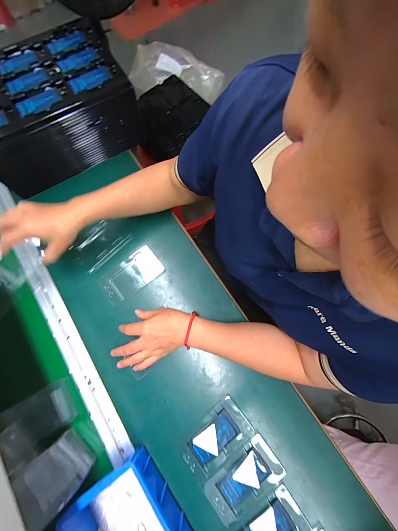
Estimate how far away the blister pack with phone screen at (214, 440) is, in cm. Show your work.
Opposite edges: (242, 412), (188, 468)
Real size ≈ 13.7 cm
Size in the image = √((242 − 188)² + (468 − 412)²) = 78 px
Focal length ≈ 220 px
Depth = focal length × real size ÷ size in the image = 220 × 13.7 ÷ 78 = 38.6 cm
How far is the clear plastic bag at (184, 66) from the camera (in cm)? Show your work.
Opposite edges: (130, 69), (224, 77)
Real size ≈ 36.3 cm
Size in the image = √((224 − 130)² + (77 − 69)²) = 94 px
Depth = focal length × real size ÷ size in the image = 220 × 36.3 ÷ 94 = 85.0 cm
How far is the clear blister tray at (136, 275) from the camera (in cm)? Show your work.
Opposite edges: (105, 295), (157, 257)
Real size ≈ 13.6 cm
Size in the image = √((157 − 105)² + (295 − 257)²) = 64 px
Depth = focal length × real size ÷ size in the image = 220 × 13.6 ÷ 64 = 46.8 cm
